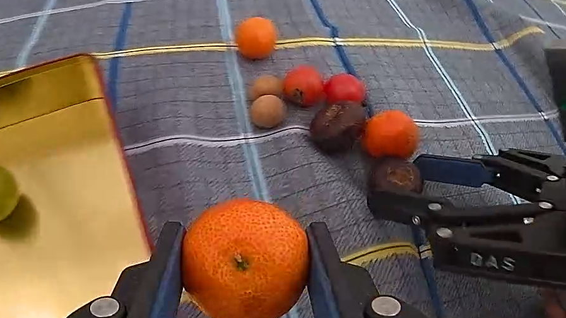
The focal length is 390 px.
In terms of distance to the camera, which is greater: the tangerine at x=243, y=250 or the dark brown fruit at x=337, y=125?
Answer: The dark brown fruit is further away.
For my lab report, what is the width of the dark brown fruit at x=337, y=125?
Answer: Something like 0.039m.
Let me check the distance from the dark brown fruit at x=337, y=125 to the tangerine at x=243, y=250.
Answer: Estimated: 0.176m.
